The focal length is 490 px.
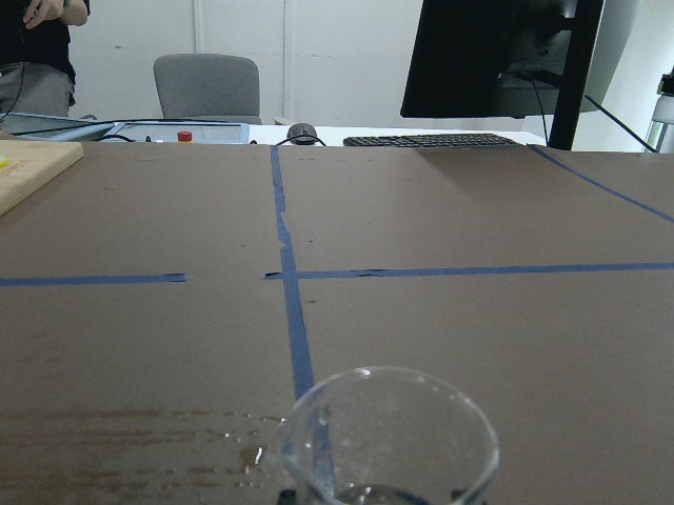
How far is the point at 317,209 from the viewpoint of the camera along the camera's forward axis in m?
0.475

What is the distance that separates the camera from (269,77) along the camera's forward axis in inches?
97.29

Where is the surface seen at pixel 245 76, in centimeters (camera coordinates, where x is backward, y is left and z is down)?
(-208.3, 39.5, -74.8)

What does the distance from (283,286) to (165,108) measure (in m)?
1.874

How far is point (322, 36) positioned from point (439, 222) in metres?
2.239

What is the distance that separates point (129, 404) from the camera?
0.225 m

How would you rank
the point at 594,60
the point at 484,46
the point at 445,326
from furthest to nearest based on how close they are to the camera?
the point at 594,60
the point at 484,46
the point at 445,326

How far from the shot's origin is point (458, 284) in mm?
353

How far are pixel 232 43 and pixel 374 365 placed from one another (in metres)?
2.432

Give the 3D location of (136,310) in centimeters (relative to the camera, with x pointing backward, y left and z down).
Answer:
(-29.7, 12.3, 3.7)

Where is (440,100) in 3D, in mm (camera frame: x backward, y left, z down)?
(-786, -165, -243)

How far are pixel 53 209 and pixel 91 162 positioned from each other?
163 millimetres

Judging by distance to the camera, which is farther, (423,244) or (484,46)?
(484,46)

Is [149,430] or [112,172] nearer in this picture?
[149,430]

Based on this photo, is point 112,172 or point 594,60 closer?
point 112,172

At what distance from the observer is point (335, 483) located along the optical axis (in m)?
0.199

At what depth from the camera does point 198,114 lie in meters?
2.057

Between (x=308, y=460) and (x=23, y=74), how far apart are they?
5.196ft

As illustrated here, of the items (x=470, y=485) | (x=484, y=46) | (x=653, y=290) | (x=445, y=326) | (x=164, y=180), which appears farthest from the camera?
(x=484, y=46)

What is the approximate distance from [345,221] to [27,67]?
1.429 m

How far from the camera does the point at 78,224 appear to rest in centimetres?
40.9

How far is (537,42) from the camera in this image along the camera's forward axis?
810 millimetres

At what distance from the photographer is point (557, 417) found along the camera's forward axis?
23.4cm
